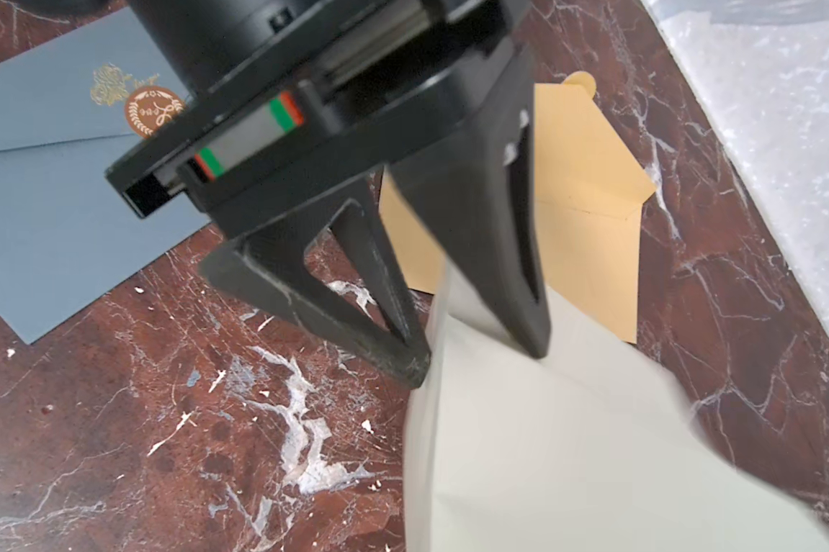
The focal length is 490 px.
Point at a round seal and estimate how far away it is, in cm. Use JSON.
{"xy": [153, 106], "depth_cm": 26.3}
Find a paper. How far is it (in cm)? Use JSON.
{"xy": [594, 187], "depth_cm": 38.7}
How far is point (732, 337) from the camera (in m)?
0.435
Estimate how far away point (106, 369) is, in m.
0.241
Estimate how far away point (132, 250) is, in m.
0.252
